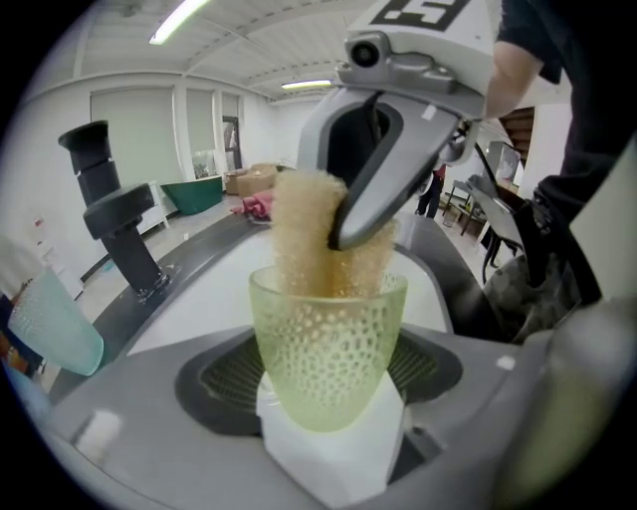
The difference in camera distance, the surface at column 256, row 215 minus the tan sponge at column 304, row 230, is 0.223 m.
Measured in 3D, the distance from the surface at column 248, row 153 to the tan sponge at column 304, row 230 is 4.868 m.
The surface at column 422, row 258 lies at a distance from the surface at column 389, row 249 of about 0.169 m.
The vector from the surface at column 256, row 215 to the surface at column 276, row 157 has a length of 4.665 m.
